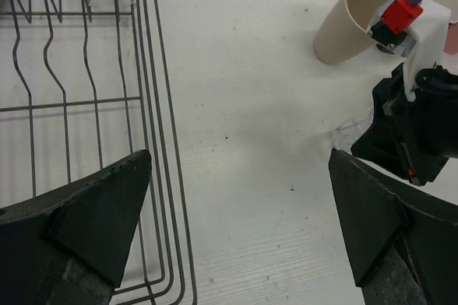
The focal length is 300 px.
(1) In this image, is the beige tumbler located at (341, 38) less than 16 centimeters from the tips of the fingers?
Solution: no
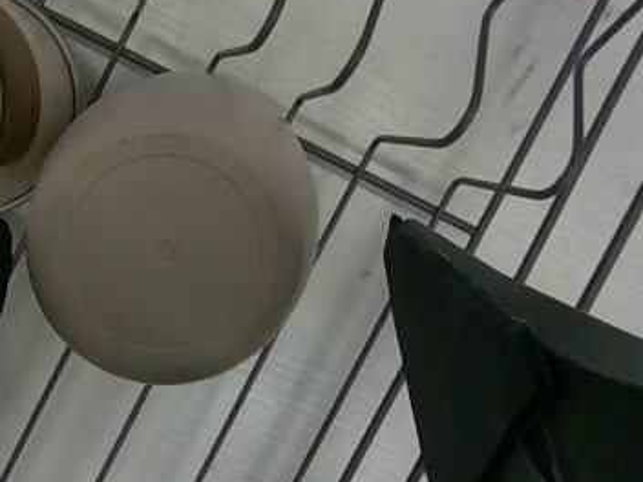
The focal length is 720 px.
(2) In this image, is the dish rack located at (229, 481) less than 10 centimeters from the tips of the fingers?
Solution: no
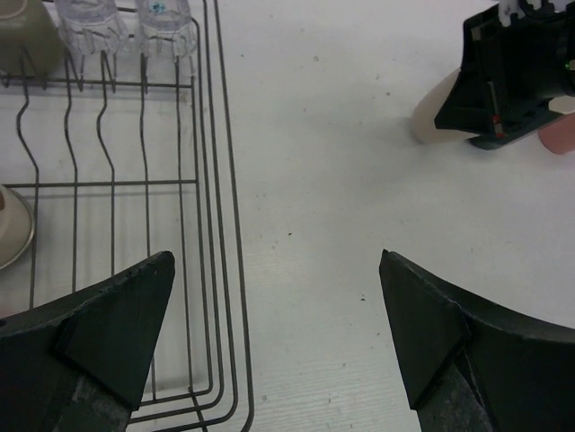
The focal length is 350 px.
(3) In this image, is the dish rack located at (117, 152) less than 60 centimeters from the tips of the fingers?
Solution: yes
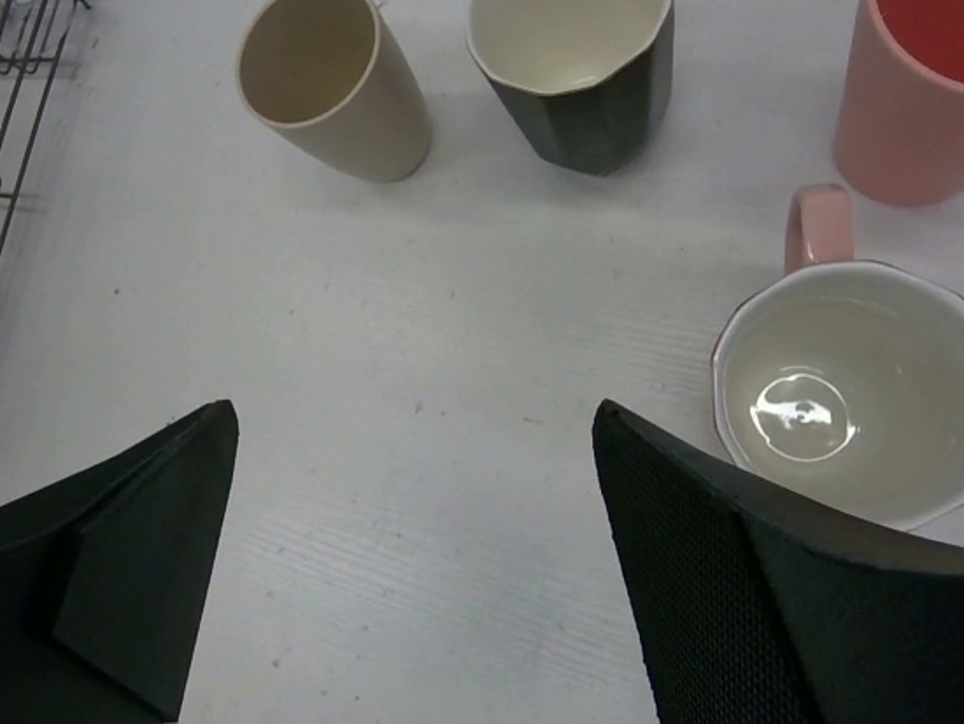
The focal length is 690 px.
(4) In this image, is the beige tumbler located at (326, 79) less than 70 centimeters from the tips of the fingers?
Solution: yes
